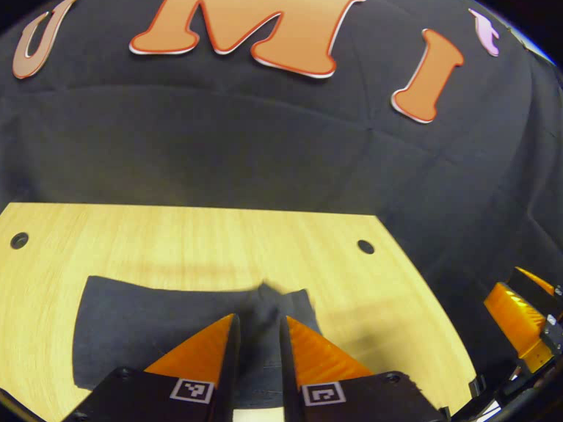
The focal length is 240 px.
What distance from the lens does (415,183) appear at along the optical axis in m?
0.535

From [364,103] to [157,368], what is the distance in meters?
0.540

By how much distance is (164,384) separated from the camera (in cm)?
5.3

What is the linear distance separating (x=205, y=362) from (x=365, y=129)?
0.525 metres

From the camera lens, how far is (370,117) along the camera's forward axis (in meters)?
0.444

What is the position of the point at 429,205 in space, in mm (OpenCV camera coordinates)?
(422, -23, 572)

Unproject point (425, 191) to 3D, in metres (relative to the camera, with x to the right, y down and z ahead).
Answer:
(0.387, -0.066, 0.545)

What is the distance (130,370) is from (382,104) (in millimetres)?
562

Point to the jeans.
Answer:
(145, 322)

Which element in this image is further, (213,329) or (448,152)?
(448,152)

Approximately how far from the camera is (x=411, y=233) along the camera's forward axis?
25.70 inches

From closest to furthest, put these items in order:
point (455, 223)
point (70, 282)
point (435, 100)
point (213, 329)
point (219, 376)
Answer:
point (219, 376) → point (213, 329) → point (70, 282) → point (435, 100) → point (455, 223)

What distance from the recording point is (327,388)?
0.194 ft

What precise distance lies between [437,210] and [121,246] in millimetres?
795

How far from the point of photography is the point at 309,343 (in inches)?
4.08

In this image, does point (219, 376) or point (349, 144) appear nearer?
point (219, 376)

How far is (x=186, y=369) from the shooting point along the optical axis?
7.1cm

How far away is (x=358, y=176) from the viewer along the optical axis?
551 millimetres

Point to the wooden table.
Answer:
[36,285]
